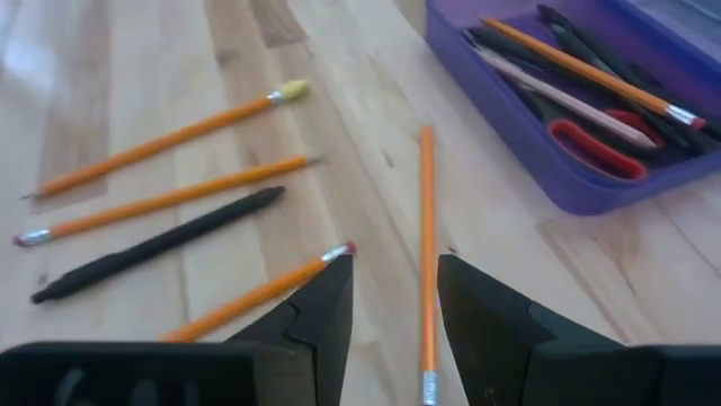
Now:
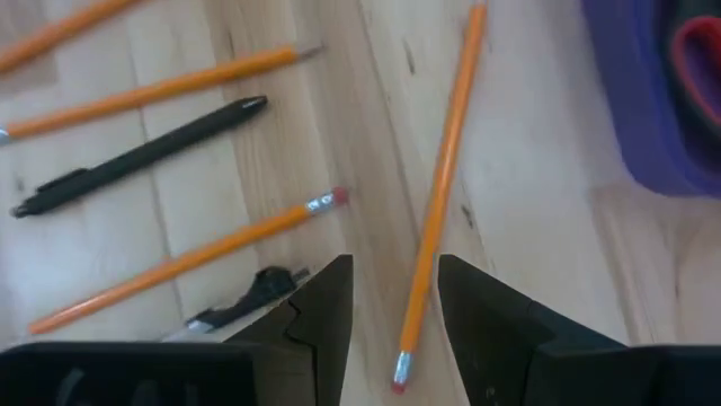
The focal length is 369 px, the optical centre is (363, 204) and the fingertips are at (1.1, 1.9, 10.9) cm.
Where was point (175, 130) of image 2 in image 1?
[205, 215]
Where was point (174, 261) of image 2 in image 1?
[192, 323]
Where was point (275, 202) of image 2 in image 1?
[292, 264]
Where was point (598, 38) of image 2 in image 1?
[506, 134]
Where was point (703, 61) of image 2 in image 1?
[572, 143]
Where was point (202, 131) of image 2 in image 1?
[229, 214]
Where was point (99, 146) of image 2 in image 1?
[133, 237]
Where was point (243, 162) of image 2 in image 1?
[264, 237]
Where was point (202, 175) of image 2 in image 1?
[226, 249]
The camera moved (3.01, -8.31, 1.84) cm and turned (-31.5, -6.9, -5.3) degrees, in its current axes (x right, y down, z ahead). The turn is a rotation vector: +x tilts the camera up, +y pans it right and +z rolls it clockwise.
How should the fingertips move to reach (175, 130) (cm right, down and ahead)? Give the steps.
Same point in image 1: (205, 215)
Lens distortion: small
Corrected for the turn = (205, 215) rotated by (31.5, 6.9, 5.3) degrees = (246, -18)
Shift in y = -18 - 130 = -148 px
Pixels from centre = -18 - 204 = -222 px
Depth = (focal length * move down - pixels from centre * move ahead) / shift = (369 * (-8.31) - (-222) * 1.84) / (-148) = (-3066.39 - (-408.48)) / (-148) = -2657.91 / (-148) = 18.0 cm
Right of the camera ~ -9.3 cm
Down from the camera ~ -3.7 cm
Offset = (right, down, depth) - fingertips = (-9.3, -3.7, 18.0) - (1.1, 1.9, 10.9) = (-10.4, -5.6, 7.1) cm
Between the fingers? no
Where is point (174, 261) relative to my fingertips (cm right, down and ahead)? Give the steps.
Same point in image 1: (192, 323)
Lens distortion: small
Corrected for the turn = (192, 323) rotated by (31.5, 6.9, 5.3) degrees = (245, 100)
Shift in y = 100 - 261 = -161 px
Pixels from centre = 100 - 204 = -104 px
Depth = (focal length * move down - pixels from centre * move ahead) / shift = (369 * (-8.31) - (-104) * 1.84) / (-161) = (-3066.39 - (-191.36)) / (-161) = -2875.03 / (-161) = 17.9 cm
Right of the camera = (x - centre x) * depth / focal length = (174 - 363) * 17.9 / 369 = -9.2 cm
Down from the camera = (y - centre y) * depth / focal length = (261 - 204) * 17.9 / 369 = 2.8 cm
Offset = (right, down, depth) - fingertips = (-9.2, 2.8, 17.9) - (1.1, 1.9, 10.9) = (-10.3, 0.9, 7.0) cm
Between the fingers? no
